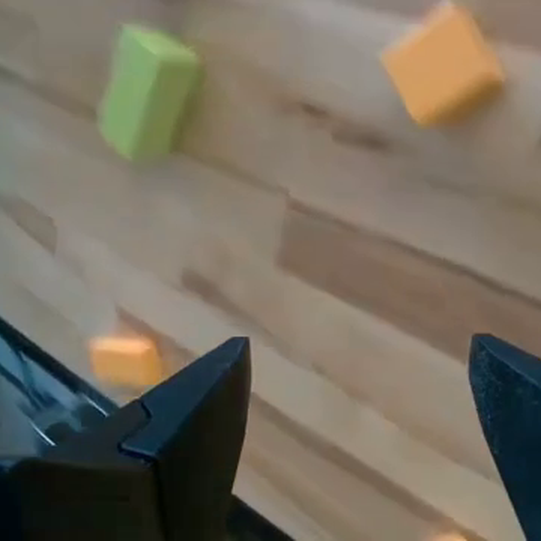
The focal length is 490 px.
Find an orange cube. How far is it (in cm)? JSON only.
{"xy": [439, 62], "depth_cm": 17.1}
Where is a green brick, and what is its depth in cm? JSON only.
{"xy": [148, 90], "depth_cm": 24.5}
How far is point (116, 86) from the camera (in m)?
0.25
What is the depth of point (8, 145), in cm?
36.8
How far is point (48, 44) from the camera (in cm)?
31.2
